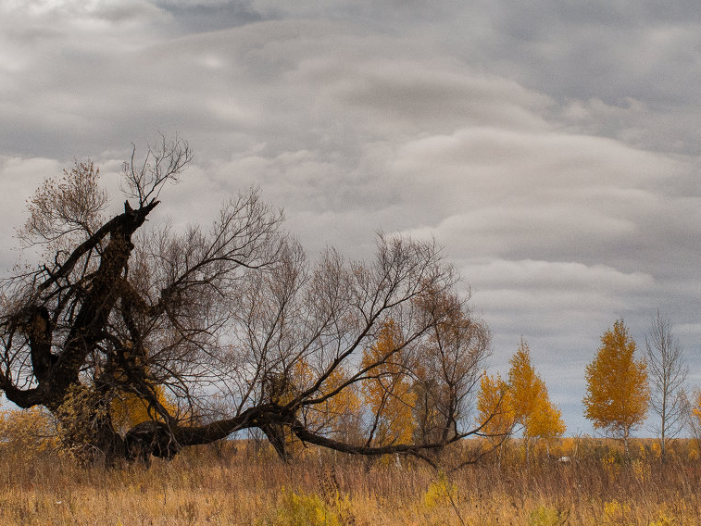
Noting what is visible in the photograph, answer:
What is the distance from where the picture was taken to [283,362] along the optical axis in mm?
21799

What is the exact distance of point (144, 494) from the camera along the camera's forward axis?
12.7m

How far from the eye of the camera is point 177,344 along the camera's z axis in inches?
789

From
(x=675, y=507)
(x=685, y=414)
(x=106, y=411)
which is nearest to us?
(x=675, y=507)

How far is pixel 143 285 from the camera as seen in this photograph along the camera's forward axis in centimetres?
2040

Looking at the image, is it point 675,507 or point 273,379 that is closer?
point 675,507

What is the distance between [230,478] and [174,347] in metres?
7.72

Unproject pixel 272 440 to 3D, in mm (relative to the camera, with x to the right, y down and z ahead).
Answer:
(-2228, 5075, 21375)

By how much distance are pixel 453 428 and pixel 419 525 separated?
1039 inches

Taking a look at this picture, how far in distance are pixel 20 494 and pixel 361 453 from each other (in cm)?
1105

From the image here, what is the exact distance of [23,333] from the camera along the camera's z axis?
20095mm

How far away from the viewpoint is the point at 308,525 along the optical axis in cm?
840

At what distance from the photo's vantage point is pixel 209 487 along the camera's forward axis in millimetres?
12718

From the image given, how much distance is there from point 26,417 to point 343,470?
11122mm

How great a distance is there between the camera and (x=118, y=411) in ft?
69.0

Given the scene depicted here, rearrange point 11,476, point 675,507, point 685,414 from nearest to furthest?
point 675,507 < point 11,476 < point 685,414

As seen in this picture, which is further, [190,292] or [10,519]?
[190,292]

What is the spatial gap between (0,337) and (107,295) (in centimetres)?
349

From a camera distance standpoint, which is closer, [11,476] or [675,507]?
[675,507]

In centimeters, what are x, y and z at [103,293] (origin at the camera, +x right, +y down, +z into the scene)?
(-659, 80, 1988)

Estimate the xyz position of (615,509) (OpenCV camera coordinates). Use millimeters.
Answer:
(3090, 2881, 8748)

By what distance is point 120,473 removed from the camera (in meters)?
16.6

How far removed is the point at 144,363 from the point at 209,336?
1855 mm
